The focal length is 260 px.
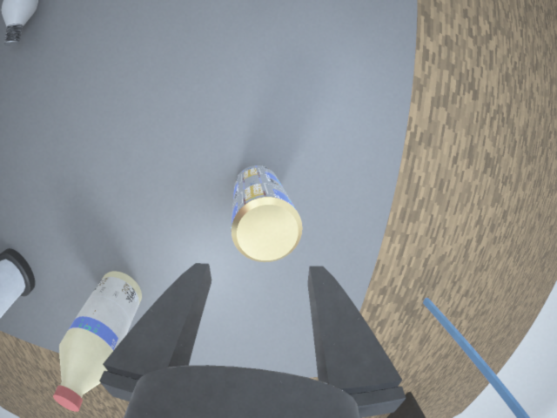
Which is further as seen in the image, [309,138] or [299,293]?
[299,293]

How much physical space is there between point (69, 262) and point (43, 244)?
2.21 inches

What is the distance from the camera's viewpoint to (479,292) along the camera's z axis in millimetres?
1760

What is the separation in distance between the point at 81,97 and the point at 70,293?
0.309 m

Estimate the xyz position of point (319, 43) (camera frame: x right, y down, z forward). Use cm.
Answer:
(4.9, -19.5, 26.5)

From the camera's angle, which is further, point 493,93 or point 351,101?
point 493,93

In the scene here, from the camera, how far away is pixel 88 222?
29.7 cm

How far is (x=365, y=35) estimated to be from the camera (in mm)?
267

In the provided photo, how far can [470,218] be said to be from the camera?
4.749 ft

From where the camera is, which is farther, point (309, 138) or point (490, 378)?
point (490, 378)

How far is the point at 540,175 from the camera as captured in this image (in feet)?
4.808

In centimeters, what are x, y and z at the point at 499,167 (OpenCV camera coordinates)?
(152.2, -28.5, 135.7)

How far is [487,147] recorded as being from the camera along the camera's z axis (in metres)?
1.291

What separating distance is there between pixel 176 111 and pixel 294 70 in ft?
0.470

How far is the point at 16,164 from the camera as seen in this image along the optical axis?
0.811ft

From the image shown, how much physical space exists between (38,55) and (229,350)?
0.548m

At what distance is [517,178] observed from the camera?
4.666 feet

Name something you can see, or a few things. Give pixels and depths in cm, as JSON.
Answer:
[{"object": "bottle", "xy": [96, 336], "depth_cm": 21.6}, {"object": "can", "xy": [264, 216], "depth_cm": 18.5}]
